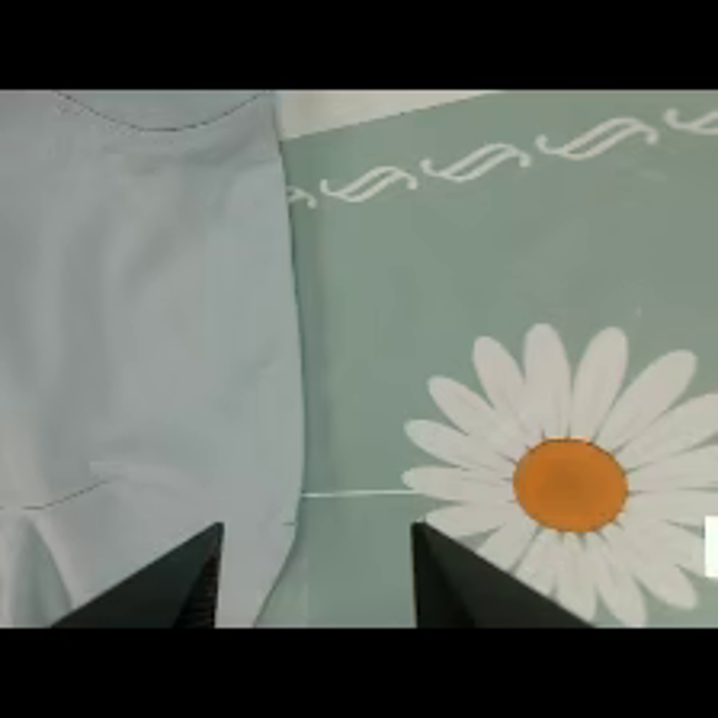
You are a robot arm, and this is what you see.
How far is the surface at 485,229 from me, looking through this camera? Answer: 9.5 inches
I want to know how far the surface at 235,594 is from the camera. Answer: 13.1 inches
Estimate how far from the lens the surface at 536,149 is. Answer: 8.9 inches
the camera and the surface at 225,277 more than 7 inches apart? Answer: yes
Along the viewing direction, how far away is the surface at 504,232? Answer: 9.4 inches
What's farther from the viewpoint: the surface at 139,514 or the surface at 383,113? Answer: the surface at 139,514
